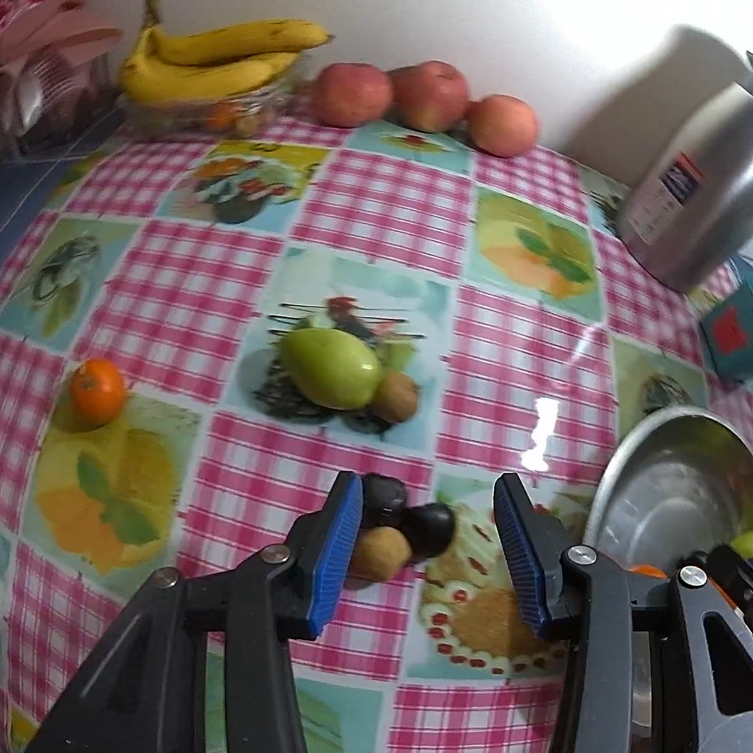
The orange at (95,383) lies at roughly 5.9 inches from the camera.
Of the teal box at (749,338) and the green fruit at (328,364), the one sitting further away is the teal box.
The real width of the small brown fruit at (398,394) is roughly 0.9 inches.
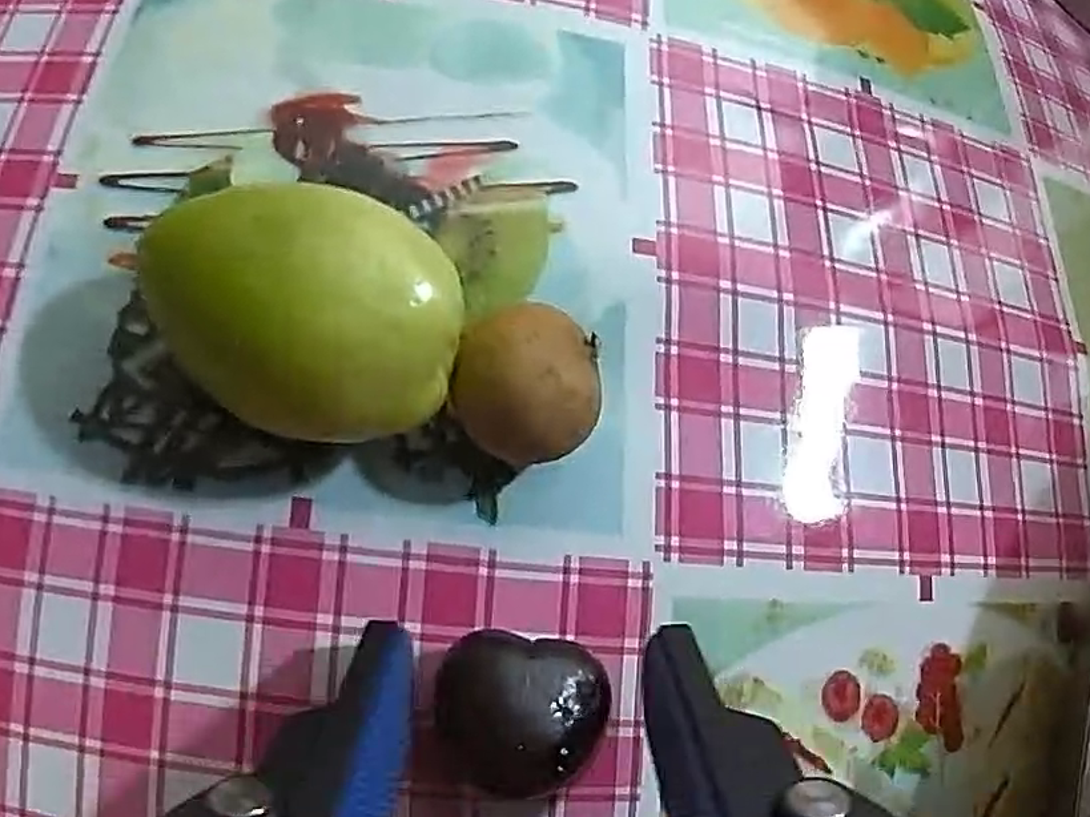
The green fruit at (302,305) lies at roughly 4.3 inches from the camera.
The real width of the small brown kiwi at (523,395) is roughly 0.9 inches.
